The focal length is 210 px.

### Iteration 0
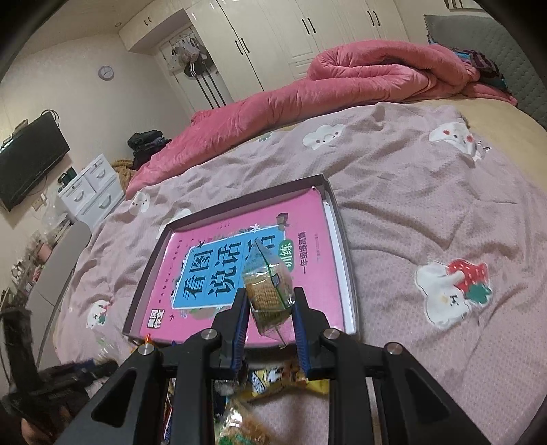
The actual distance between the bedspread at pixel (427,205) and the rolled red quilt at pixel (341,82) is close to 59 cm.
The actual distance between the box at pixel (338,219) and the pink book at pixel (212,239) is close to 20 cm.
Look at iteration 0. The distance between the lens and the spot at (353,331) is 14 cm.
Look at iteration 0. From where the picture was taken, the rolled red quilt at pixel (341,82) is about 53 cm away.

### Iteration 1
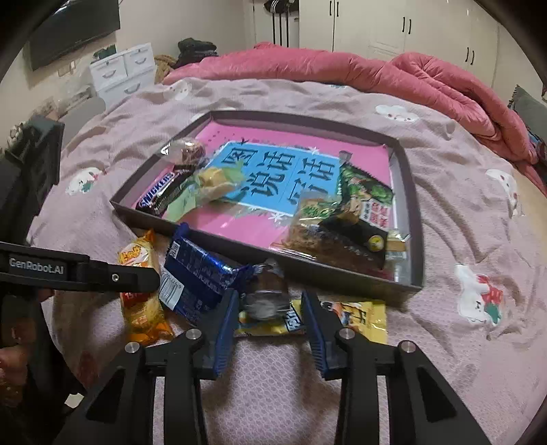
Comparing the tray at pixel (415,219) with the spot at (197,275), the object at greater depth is the tray at pixel (415,219).
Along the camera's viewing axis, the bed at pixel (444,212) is 19 cm out.
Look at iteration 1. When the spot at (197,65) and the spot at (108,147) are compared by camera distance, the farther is the spot at (197,65).
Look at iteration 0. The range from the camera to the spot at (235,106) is 73 cm.
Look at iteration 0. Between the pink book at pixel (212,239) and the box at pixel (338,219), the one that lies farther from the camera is the pink book.
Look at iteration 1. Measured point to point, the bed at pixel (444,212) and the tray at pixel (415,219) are 8 cm apart.
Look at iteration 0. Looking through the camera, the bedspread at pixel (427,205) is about 20 cm away.
